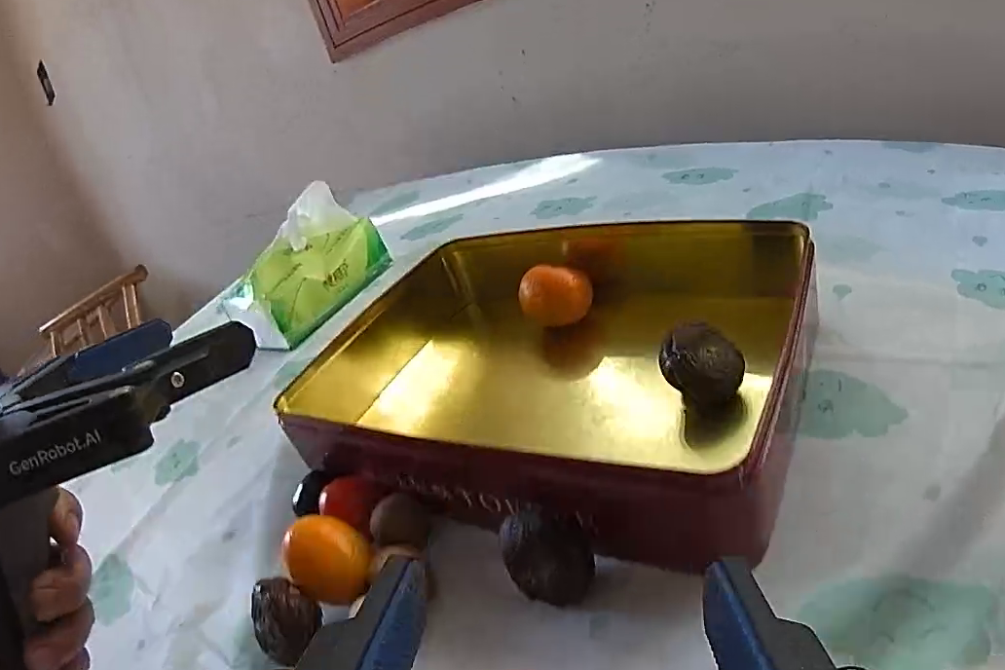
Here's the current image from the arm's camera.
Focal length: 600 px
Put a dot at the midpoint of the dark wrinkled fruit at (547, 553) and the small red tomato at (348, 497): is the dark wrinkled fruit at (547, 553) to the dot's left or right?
Right

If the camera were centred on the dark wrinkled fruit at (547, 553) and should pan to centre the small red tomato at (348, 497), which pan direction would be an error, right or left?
Right

